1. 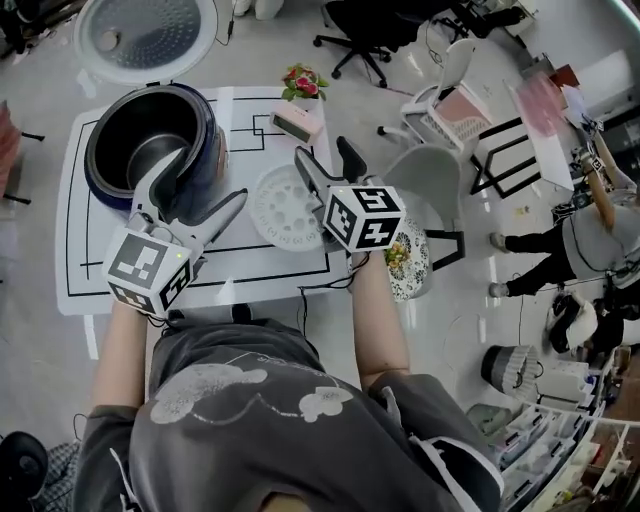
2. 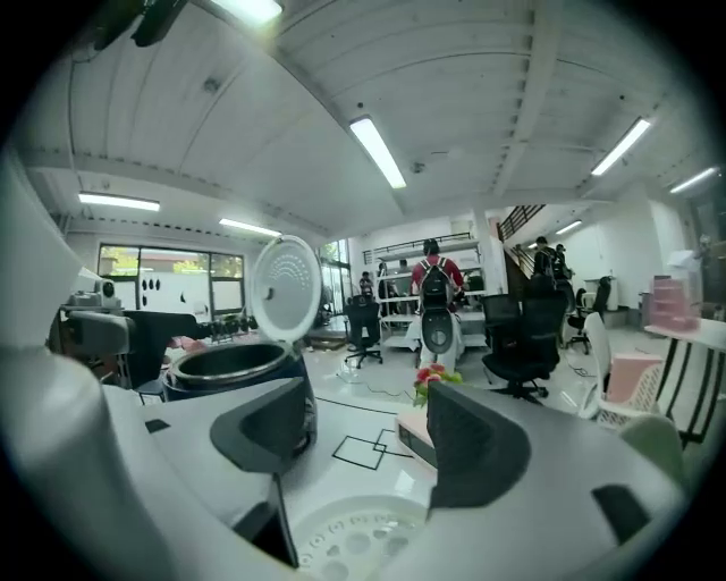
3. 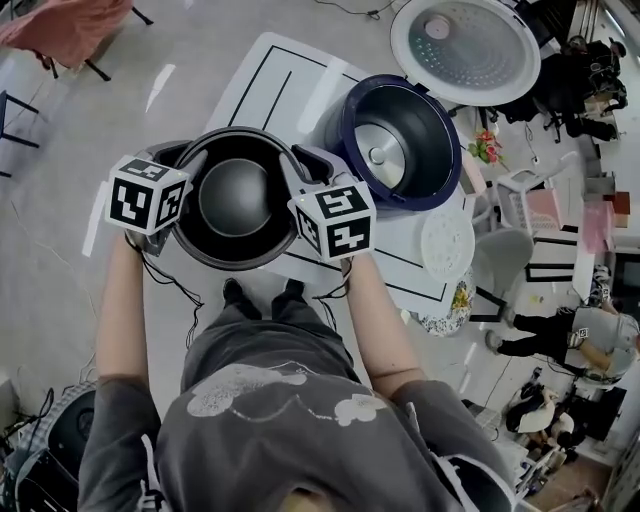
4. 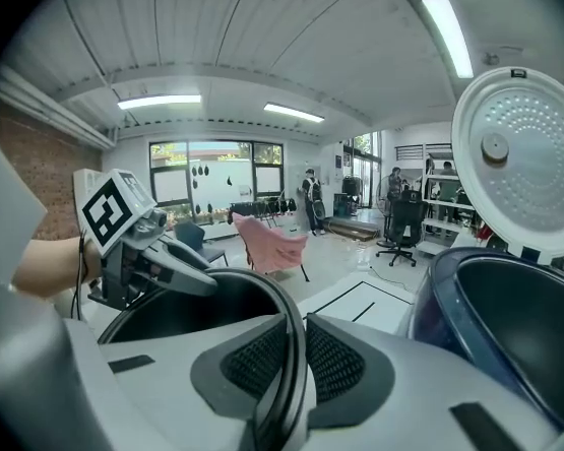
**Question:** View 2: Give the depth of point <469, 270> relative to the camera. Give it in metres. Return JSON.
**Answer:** {"value_m": 2.77}

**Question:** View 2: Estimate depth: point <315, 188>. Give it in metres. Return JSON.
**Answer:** {"value_m": 2.45}

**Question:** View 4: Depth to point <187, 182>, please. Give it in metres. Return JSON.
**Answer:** {"value_m": 3.53}

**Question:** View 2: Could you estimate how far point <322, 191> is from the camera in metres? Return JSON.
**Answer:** {"value_m": 2.53}

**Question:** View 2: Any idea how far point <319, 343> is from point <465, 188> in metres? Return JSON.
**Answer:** {"value_m": 4.55}

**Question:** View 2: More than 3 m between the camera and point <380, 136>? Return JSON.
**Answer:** {"value": false}

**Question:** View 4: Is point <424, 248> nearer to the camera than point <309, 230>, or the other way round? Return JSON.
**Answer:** {"value": "point <424, 248>"}

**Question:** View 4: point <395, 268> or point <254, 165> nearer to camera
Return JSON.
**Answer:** {"value": "point <395, 268>"}

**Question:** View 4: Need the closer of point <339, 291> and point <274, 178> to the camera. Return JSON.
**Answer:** {"value": "point <339, 291>"}

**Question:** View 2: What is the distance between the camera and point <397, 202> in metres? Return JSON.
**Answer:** {"value_m": 2.90}

